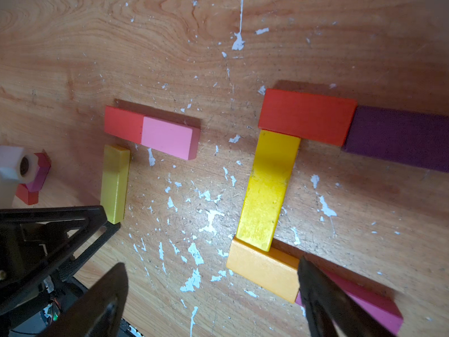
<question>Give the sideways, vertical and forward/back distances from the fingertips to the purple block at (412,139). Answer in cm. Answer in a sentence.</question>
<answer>Measured from the fingertips in the gripper frame, the purple block at (412,139) lies 11.7 cm right, 5.0 cm up and 4.4 cm forward.</answer>
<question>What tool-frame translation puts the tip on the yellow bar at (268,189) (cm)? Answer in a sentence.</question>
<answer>To touch the yellow bar at (268,189), the robot must shift its gripper 4.3 cm right, 0.4 cm up and 6.4 cm forward.</answer>
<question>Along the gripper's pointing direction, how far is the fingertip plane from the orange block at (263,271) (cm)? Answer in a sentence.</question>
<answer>The approach depth from the fingertips to the orange block at (263,271) is about 4.2 cm.</answer>
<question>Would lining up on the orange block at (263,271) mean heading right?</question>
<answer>Yes</answer>
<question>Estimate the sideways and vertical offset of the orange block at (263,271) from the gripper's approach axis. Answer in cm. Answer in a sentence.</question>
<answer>In the gripper's frame, pointing the fingers straight at the orange block at (263,271) calls for a shift of 4.1 cm right and 5.8 cm down.</answer>
